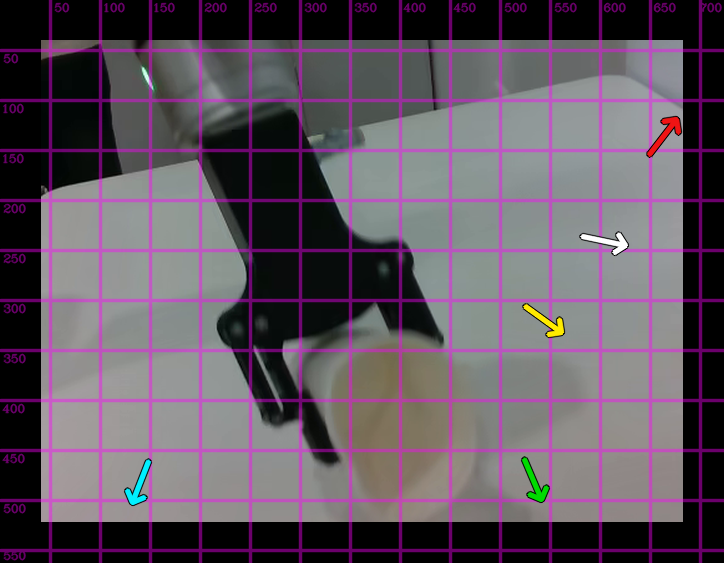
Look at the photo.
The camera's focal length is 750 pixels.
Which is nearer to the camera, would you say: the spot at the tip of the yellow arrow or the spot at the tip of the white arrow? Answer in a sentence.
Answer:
The spot at the tip of the yellow arrow is closer to the camera.
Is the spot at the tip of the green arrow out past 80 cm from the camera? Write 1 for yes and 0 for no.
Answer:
0
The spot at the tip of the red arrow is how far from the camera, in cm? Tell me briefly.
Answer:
Roughly 69.8 cm from the viewpoint.
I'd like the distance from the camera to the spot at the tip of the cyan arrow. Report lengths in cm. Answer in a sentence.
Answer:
It's 39.4 cm away.
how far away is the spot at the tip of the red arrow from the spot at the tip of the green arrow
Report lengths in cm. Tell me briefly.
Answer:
46.2 cm or so.
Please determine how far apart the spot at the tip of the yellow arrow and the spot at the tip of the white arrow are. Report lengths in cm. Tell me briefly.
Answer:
Looks like 11.1 cm.
